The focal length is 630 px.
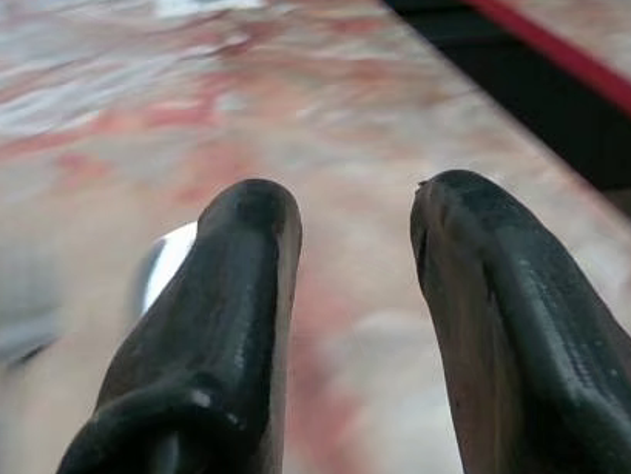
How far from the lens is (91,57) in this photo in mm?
512

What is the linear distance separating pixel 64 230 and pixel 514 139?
247 millimetres

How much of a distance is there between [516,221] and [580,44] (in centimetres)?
50.3

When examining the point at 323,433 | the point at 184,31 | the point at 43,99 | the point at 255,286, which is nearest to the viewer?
the point at 255,286

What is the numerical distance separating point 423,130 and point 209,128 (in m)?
0.129

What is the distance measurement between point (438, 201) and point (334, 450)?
11.8 centimetres

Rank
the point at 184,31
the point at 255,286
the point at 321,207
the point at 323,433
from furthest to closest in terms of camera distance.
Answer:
1. the point at 184,31
2. the point at 321,207
3. the point at 323,433
4. the point at 255,286

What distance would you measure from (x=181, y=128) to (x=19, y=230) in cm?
12.5

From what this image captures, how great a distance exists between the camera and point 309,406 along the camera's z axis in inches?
7.82

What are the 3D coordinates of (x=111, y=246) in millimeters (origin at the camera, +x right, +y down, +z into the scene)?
(-89, 4, 277)

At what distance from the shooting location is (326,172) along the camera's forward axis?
0.336 meters

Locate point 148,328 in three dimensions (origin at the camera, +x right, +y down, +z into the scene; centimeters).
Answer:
(-1.8, 1.0, 6.9)

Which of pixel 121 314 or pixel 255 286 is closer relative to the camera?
pixel 255 286

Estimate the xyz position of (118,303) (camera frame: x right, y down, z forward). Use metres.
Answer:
(-0.075, 0.026, 0.242)

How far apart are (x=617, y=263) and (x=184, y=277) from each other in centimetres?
23.6

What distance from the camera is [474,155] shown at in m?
0.349

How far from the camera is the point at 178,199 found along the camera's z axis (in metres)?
0.313

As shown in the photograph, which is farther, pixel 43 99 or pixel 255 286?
pixel 43 99

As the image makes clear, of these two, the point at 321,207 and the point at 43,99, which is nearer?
the point at 321,207

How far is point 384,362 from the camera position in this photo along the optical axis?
0.214m

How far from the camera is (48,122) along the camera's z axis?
40.4cm

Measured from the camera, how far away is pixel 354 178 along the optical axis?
1.078 feet

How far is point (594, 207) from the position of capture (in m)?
0.298
